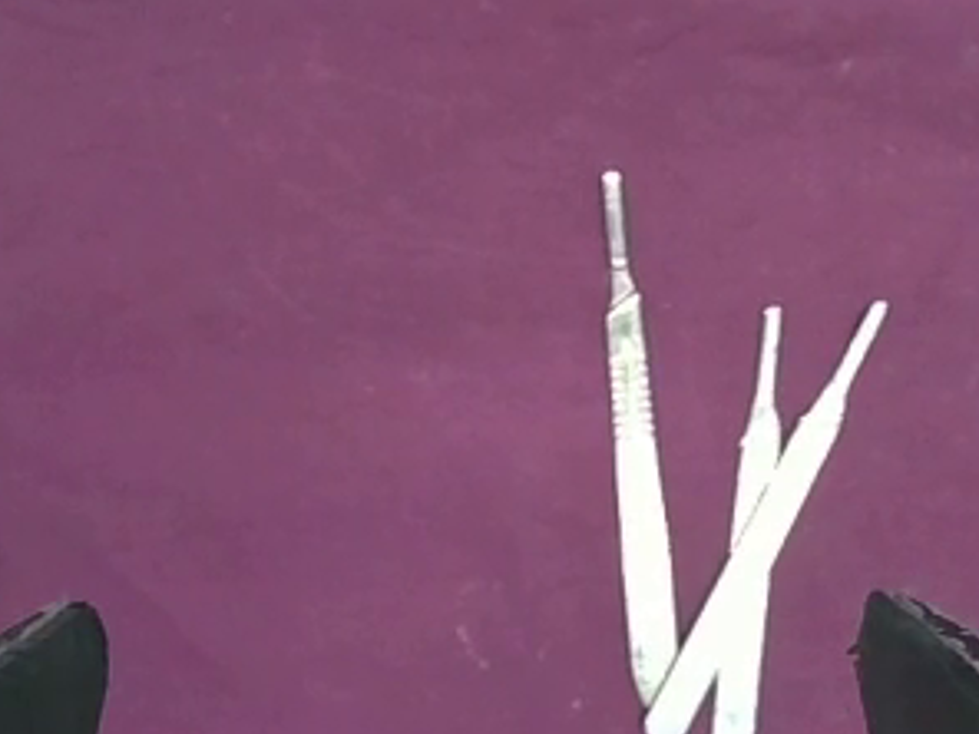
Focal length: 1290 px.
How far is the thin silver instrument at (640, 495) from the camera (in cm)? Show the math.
Real size ≈ 13.1 cm
Edge pixels: (616, 172), (656, 693)
Size in pixels = √((656 - 616)² + (693 - 172)²) = 523 px
Depth = focal length · real size / size in pixels = 1290 · 13.1 / 523 = 32.3 cm
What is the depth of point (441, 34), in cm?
30.4
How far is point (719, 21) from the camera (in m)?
0.307
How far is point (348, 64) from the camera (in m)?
0.304
